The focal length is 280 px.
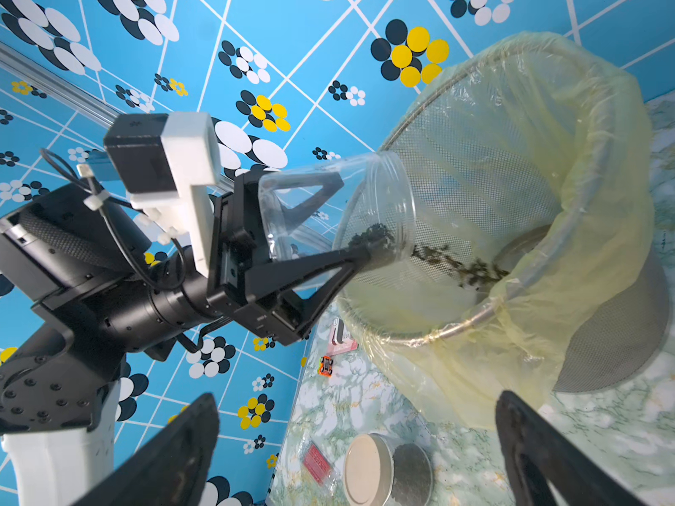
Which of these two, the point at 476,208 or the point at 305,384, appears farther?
the point at 305,384

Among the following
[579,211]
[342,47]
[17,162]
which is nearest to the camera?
[579,211]

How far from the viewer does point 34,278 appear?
205 mm

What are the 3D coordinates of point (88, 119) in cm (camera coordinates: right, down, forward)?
(-64.1, -32.4, 74.9)

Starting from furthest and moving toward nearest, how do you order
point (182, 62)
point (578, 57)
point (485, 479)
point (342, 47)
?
1. point (182, 62)
2. point (342, 47)
3. point (485, 479)
4. point (578, 57)

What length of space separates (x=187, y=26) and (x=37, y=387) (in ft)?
1.84

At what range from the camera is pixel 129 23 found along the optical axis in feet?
1.79

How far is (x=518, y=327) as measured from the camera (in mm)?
161

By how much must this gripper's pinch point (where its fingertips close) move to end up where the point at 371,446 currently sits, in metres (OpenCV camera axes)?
(0.043, 0.193, 0.286)

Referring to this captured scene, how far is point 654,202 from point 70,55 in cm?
110.0

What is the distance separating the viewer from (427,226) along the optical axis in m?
0.40

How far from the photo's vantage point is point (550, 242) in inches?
5.56

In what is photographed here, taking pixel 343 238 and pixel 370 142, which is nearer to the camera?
pixel 343 238

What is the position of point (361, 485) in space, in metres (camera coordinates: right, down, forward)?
(0.032, 0.280, 0.370)

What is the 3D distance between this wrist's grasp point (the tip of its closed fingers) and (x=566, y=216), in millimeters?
138

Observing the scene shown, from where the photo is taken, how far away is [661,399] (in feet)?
0.87

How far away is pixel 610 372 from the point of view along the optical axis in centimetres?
27.7

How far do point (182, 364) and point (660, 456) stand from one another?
877 mm

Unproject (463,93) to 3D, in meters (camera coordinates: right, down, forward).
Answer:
(0.134, -0.158, 0.291)

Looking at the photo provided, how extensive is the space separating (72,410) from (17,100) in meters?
0.82

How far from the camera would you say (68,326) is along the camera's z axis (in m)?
0.22

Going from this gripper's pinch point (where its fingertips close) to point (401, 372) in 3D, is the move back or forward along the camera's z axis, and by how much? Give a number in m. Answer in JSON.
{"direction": "forward", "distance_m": 0.111}

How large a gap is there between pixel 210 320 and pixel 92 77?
0.80 meters

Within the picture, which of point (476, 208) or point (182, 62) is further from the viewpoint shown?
point (182, 62)

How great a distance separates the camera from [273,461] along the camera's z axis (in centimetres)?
84.0

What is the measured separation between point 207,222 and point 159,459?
137 mm

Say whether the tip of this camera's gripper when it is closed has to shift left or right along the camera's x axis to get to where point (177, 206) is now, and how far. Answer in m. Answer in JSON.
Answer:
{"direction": "left", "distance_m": 0.098}
